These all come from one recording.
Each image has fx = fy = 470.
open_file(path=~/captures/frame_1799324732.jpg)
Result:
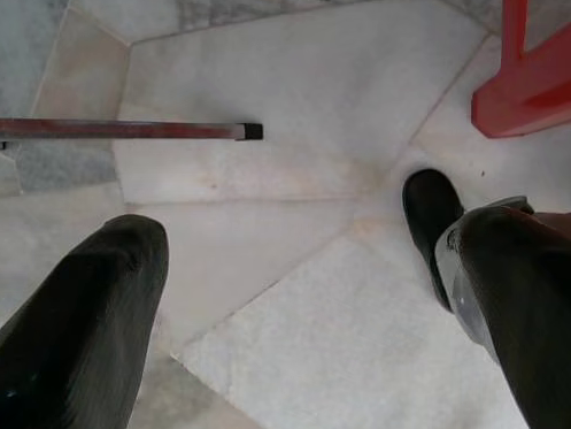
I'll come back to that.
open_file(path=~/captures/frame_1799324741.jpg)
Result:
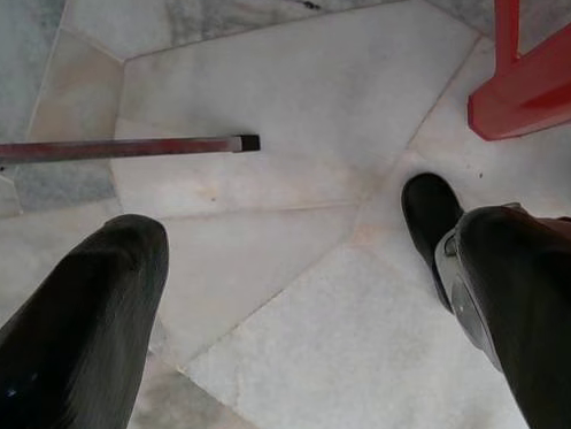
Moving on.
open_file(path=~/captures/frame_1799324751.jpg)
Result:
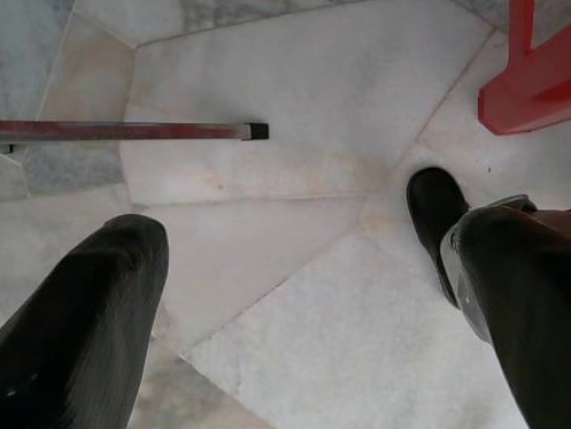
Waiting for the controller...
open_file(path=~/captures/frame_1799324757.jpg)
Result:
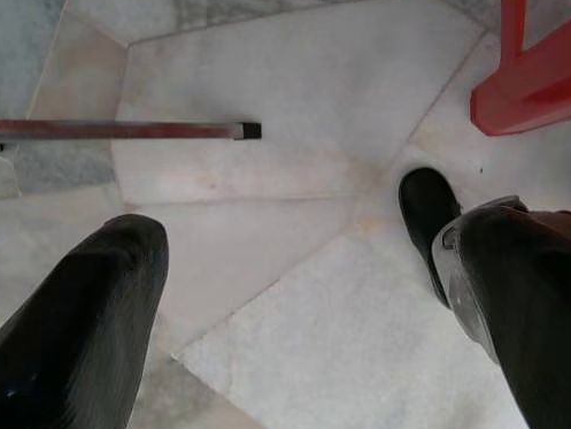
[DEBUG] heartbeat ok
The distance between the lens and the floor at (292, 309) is 65.9 centimeters.
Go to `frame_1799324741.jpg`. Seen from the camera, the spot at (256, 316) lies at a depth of 66.9 centimeters.
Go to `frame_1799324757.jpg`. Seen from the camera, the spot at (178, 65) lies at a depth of 63.9 centimeters.
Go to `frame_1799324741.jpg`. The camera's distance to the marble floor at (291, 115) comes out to 62.4 centimeters.
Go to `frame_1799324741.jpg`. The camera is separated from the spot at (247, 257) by 65.9 centimeters.
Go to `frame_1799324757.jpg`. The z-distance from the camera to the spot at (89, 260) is 7.3 centimeters.
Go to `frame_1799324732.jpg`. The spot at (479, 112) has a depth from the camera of 55.8 centimeters.
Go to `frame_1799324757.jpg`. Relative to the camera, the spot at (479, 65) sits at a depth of 57.6 centimeters.
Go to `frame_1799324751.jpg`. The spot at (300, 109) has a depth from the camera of 62.4 centimeters.
